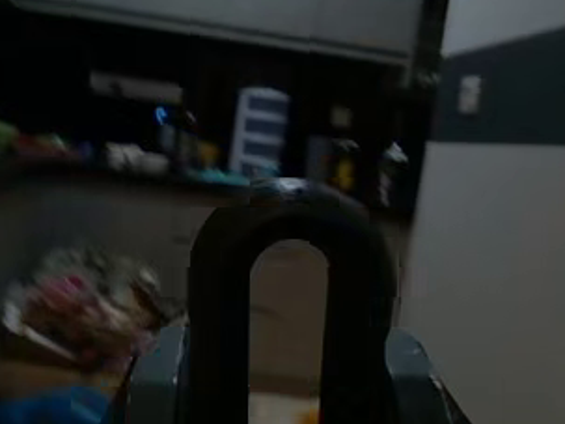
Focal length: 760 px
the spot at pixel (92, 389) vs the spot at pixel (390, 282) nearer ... The spot at pixel (390, 282)
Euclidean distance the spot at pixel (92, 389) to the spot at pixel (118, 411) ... 66.5 in
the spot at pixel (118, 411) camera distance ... 3.4 in
